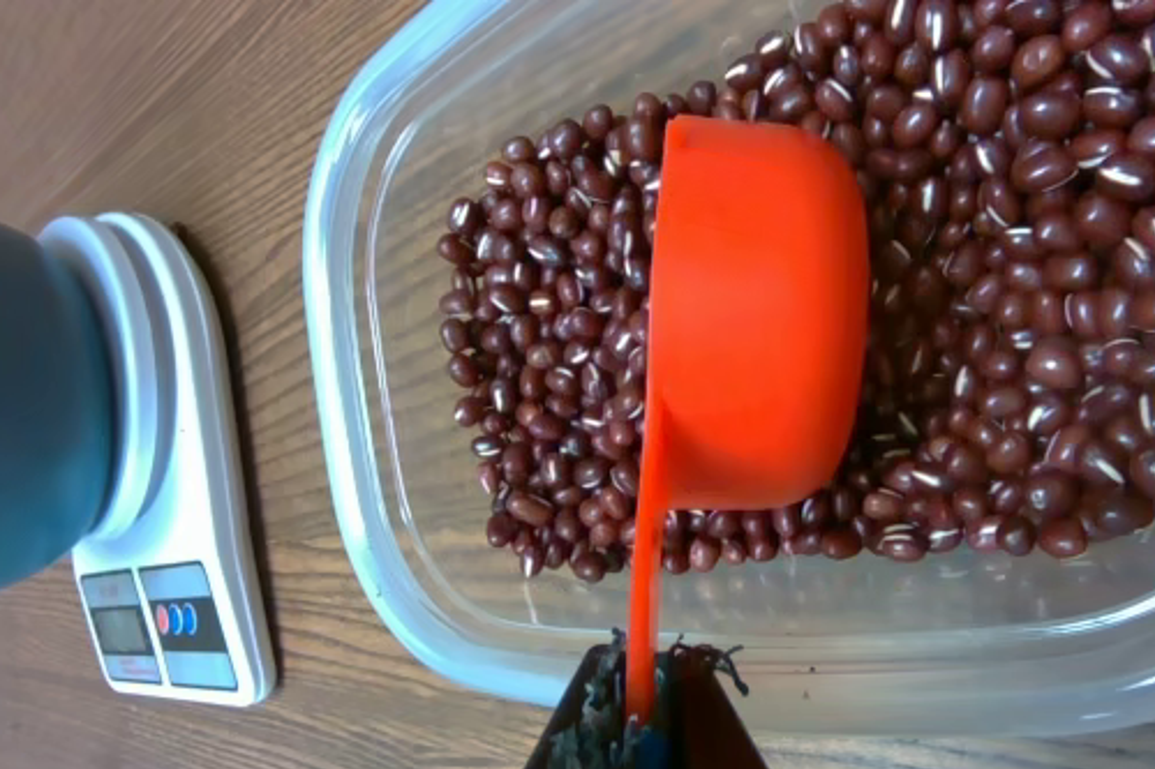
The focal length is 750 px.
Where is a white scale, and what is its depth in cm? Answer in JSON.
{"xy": [160, 562], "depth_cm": 32.0}
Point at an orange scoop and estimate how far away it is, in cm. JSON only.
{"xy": [761, 220], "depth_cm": 10.0}
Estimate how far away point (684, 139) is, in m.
0.11
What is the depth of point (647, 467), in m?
0.10
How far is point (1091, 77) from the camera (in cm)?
10.4
